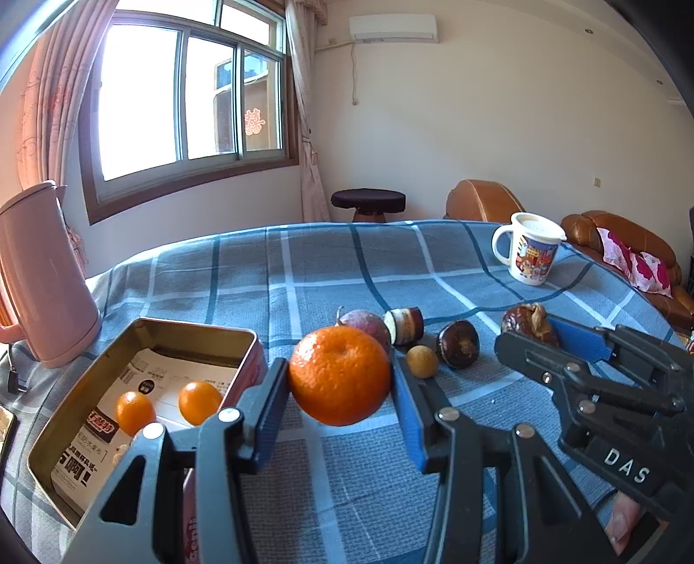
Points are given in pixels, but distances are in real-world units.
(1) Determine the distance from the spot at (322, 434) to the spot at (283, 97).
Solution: 2.417 m
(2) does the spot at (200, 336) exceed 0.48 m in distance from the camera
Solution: No
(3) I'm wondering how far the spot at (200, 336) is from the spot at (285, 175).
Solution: 2.095 m
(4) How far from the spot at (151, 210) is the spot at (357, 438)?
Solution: 1.271 m
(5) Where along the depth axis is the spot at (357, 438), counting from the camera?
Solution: 0.166 m
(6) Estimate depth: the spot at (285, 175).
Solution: 2.002 m
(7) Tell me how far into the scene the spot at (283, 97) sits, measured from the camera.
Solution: 1.737 m
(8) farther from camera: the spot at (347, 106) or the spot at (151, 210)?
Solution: The spot at (347, 106)
